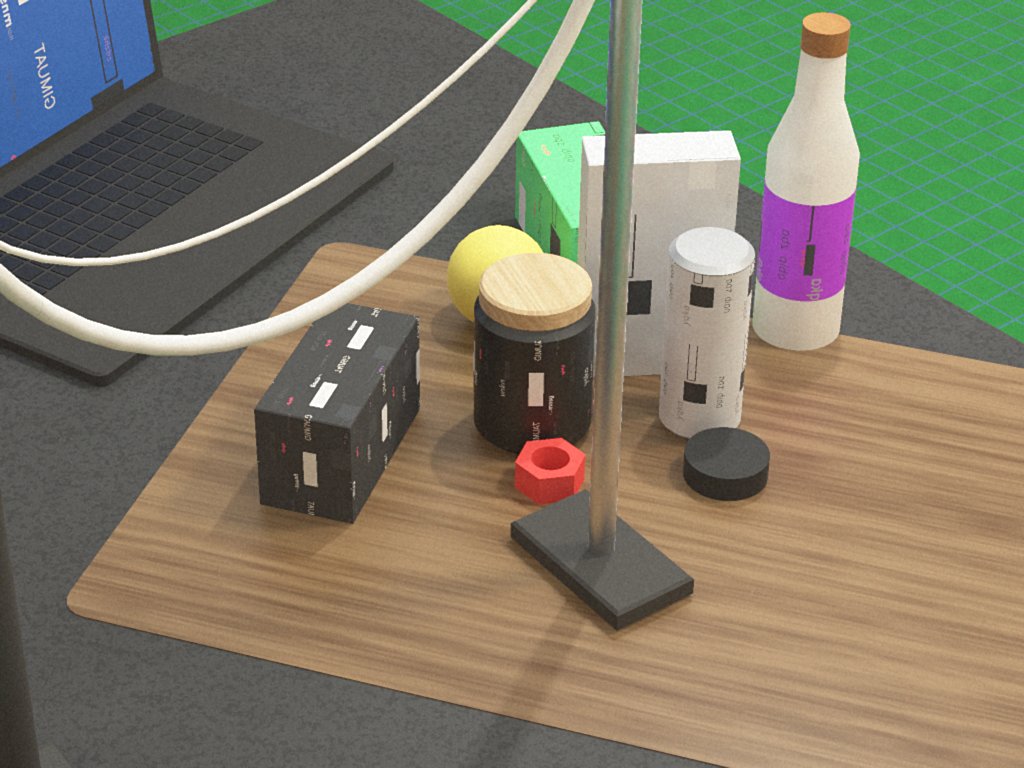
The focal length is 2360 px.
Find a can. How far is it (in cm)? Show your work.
Pixel: (705, 330)
Endpoints: (700, 430), (713, 227)
Size in the image = √((713 − 700)² + (430 − 227)²) = 203 px
True size ≈ 13.2 cm
Distance = focal length × true size / size in the image = 2360 × 13.2 / 203 = 153.5 cm
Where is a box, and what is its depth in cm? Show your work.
Pixel: (338, 412)
Endpoints: (279, 508), (393, 312)
Size in the image = √((393 − 279)² + (508 − 312)²) = 227 px
True size ≈ 14.6 cm
Distance = focal length × true size / size in the image = 2360 × 14.6 / 227 = 151.8 cm
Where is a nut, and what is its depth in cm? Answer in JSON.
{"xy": [549, 470], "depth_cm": 145.4}
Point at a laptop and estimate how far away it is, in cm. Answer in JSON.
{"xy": [139, 181], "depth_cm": 174.4}
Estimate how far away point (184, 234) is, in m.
1.69
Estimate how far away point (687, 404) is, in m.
1.50
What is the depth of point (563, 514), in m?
1.43
